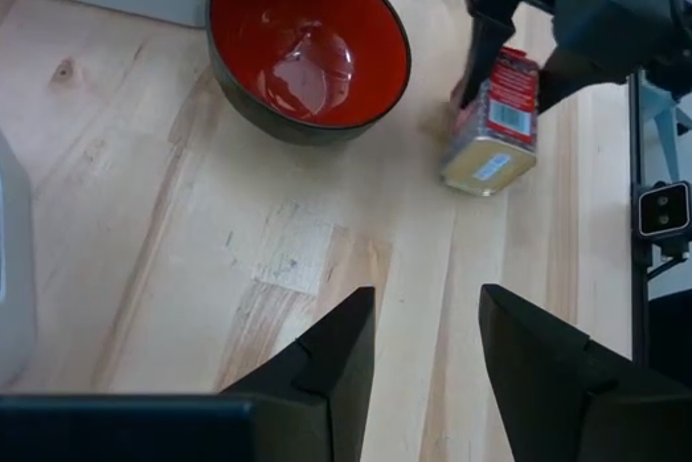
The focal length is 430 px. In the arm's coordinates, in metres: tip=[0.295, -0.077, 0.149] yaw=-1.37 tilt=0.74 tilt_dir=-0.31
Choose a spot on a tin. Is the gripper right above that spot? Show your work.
Tin: pixel (495, 118)
Spot straight below the gripper: (295, 329)
Offset right in the image ≈ 0.105 m
Offset up in the image ≈ 0.129 m
Image right, in the arm's axes = (cos(yaw), sin(yaw)) = (cos(-1.37), sin(-1.37)) = (0.199, -0.980)
Image up, in the arm's axes = (-sin(yaw), cos(yaw)) = (0.980, 0.199)
Move = offset right * image right + offset up * image up = 0.105 * (0.199, -0.980) + 0.129 * (0.980, 0.199) = (0.147, -0.077) m
New position = tip + move = (0.295, -0.077) + (0.147, -0.077) = (0.442, -0.154) m
Length of the move = sqrt(0.147^2 + (-0.077)^2) = 0.166 m
Lined up (within 0.02 m)? 0.166 >= 0.02, so no
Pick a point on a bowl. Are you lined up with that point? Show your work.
Bowl: pixel (310, 52)
Spot straight below the gripper: (295, 329)
Offset right in the image ≈ -0.007 m, after correcting for the viewing angle (in raw pixels, the point is right of the landing spot)
Offset up in the image ≈ 0.169 m
Image right, in the arm's axes = (cos(yaw), sin(yaw)) = (cos(-1.37), sin(-1.37)) = (0.199, -0.980)
Image up, in the arm's axes = (-sin(yaw), cos(yaw)) = (0.980, 0.199)
Move = offset right * image right + offset up * image up = -0.007 * (0.199, -0.980) + 0.169 * (0.980, 0.199) = (0.164, 0.040) m
New position = tip + move = (0.295, -0.077) + (0.164, 0.040) = (0.459, -0.037) m
Length of the move = sqrt(0.164^2 + 0.040^2) = 0.169 m
Lined up (within 0.02 m)? 0.169 >= 0.02, so no
